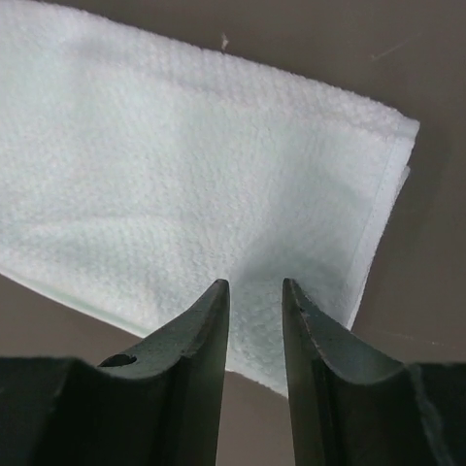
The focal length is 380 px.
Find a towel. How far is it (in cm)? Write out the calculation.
Pixel: (139, 167)
Endpoints: (104, 320), (193, 47)
Span in the image = √((193 - 104)² + (320 - 47)²) = 287 px
Physical span ≈ 13.5 cm
Depth = focal length · physical span / span in the image = 380 · 13.5 / 287 = 17.9 cm
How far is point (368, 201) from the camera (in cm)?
14.6
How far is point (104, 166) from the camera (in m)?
0.173
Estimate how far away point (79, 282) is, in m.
0.181
